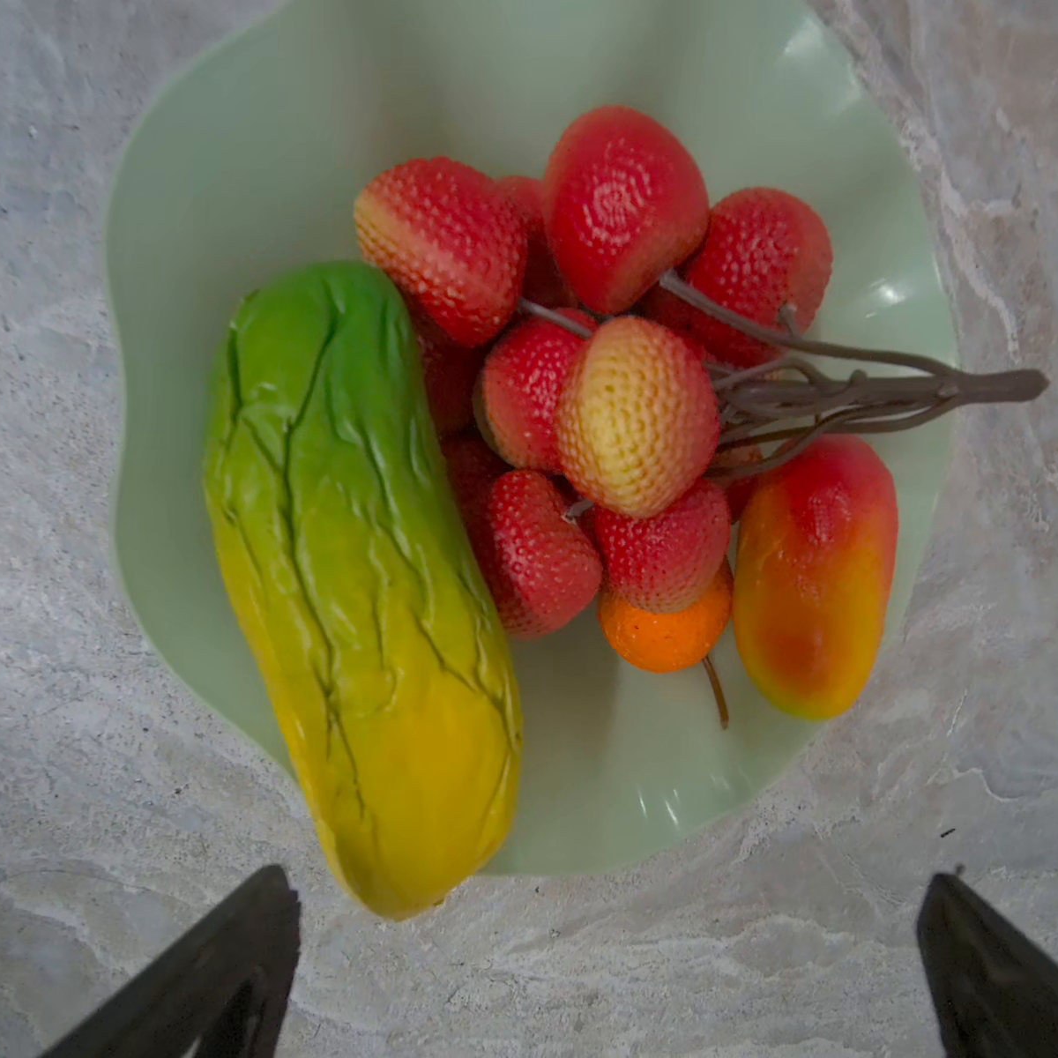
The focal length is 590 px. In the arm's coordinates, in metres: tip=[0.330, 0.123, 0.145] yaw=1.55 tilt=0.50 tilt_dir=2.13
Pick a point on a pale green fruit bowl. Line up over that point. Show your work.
Pale green fruit bowl: pixel (182, 184)
Spot straight below the gripper: (453, 646)
Gap right in the image ≈ -0.055 m
Gap up in the image ≈ 0.114 m
Image right, in the arm's axes = (cos(yaw), sin(yaw)) = (cos(1.55), sin(1.55)) = (0.021, 1.000)
Image up, in the arm's axes = (-sin(yaw), cos(yaw)) = (-1.000, 0.021)
Move = gap right × image right + gap up × image up = -0.055 × (0.021, 1.000) + 0.114 × (-1.000, 0.021) = (-0.115, -0.053) m
Target = tip + move = (0.330, 0.123) + (-0.115, -0.053) = (0.215, 0.070) m
Length of the move = √((-0.115)² + (-0.053)²) = 0.127 m
Lined up to begin with (within 0.02 m)? 0.127 ≥ 0.02, so no
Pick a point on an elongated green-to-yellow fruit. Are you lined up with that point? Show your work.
Elongated green-to-yellow fruit: pixel (357, 568)
Spot straight below the gripper: (453, 646)
Gap right in the image ≈ -0.031 m
Gap up in the image ≈ 0.047 m
Image right, in the arm's axes = (cos(yaw), sin(yaw)) = (cos(1.55), sin(1.55)) = (0.021, 1.000)
Image up, in the arm's axes = (-sin(yaw), cos(yaw)) = (-1.000, 0.021)
Move = gap right × image right + gap up × image up = -0.031 × (0.021, 1.000) + 0.047 × (-1.000, 0.021) = (-0.048, -0.030) m
Target = tip + move = (0.330, 0.123) + (-0.048, -0.030) = (0.282, 0.093) m
Length of the move = √((-0.048)² + (-0.030)²) = 0.057 m
Lined up (within 0.02 m)? 0.057 ≥ 0.02, so no
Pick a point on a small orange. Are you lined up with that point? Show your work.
Small orange: pixel (663, 631)
Spot straight below the gripper: (453, 646)
Gap right in the image ≈ 0.048 m
Gap up in the image ≈ 0.017 m
Image right, in the arm's axes = (cos(yaw), sin(yaw)) = (cos(1.55), sin(1.55)) = (0.021, 1.000)
Image up, in the arm's axes = (-sin(yaw), cos(yaw)) = (-1.000, 0.021)
Move = gap right × image right + gap up × image up = 0.048 × (0.021, 1.000) + 0.017 × (-1.000, 0.021) = (-0.016, 0.048) m
Target = tip + move = (0.330, 0.123) + (-0.016, 0.048) = (0.314, 0.171) m
Length of the move = √((-0.016)² + 0.048²) = 0.051 m
Lined up (within 0.02 m)? 0.051 ≥ 0.02, so no
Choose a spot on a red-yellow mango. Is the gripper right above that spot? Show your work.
Red-yellow mango: pixel (815, 576)
Spot straight below the gripper: (453, 646)
Gap right in the image ≈ 0.081 m
Gap up in the image ≈ 0.034 m
Image right, in the arm's axes = (cos(yaw), sin(yaw)) = (cos(1.55), sin(1.55)) = (0.021, 1.000)
Image up, in the arm's axes = (-sin(yaw), cos(yaw)) = (-1.000, 0.021)
Move = gap right × image right + gap up × image up = 0.081 × (0.021, 1.000) + 0.034 × (-1.000, 0.021) = (-0.032, 0.082) m
Target = tip + move = (0.330, 0.123) + (-0.032, 0.082) = (0.298, 0.205) m
Length of the move = √((-0.032)² + 0.082²) = 0.088 m
Lined up (within 0.02 m)? 0.088 ≥ 0.02, so no
